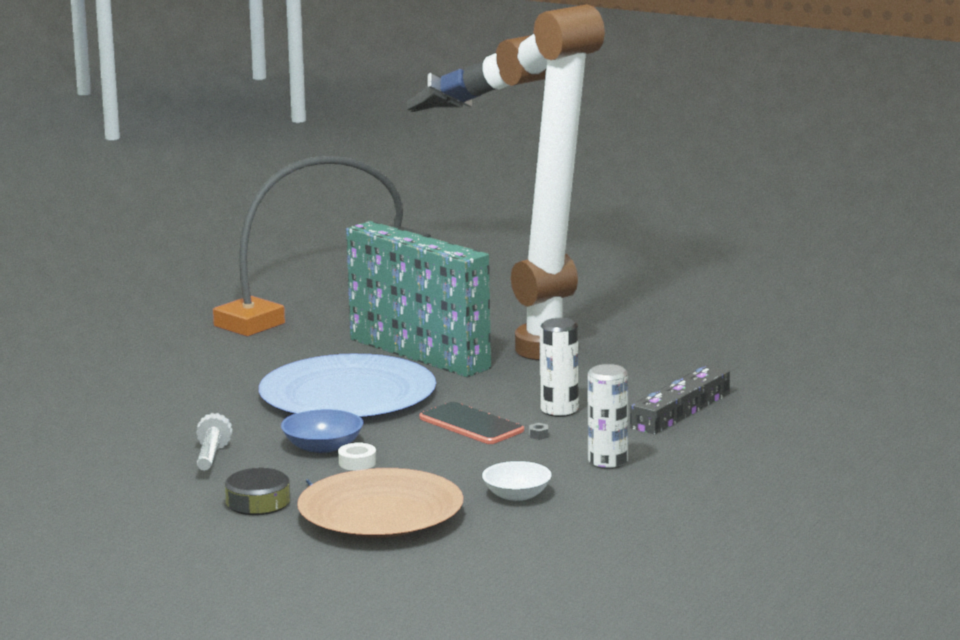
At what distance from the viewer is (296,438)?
3519mm

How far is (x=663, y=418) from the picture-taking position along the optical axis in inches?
141.53

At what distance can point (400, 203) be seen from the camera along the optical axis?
13.851 feet

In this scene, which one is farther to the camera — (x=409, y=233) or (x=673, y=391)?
(x=409, y=233)

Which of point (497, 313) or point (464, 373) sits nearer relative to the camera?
point (464, 373)

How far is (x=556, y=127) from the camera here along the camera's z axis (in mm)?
3734

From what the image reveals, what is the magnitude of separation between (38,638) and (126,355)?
3.165 ft

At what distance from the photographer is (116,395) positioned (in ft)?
12.37

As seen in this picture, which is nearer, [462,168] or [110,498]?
[110,498]

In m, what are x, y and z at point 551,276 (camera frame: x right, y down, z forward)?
(0.107, -0.065, 3.841)

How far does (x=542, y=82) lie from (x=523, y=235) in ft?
3.55

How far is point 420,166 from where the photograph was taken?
4891 mm

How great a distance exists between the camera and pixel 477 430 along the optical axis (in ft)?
11.78

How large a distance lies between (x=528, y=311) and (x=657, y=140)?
1.23m

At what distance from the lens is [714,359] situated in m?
3.87

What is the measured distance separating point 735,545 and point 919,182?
166.1 cm

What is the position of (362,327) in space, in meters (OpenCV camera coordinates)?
(-0.180, 0.012, 3.951)
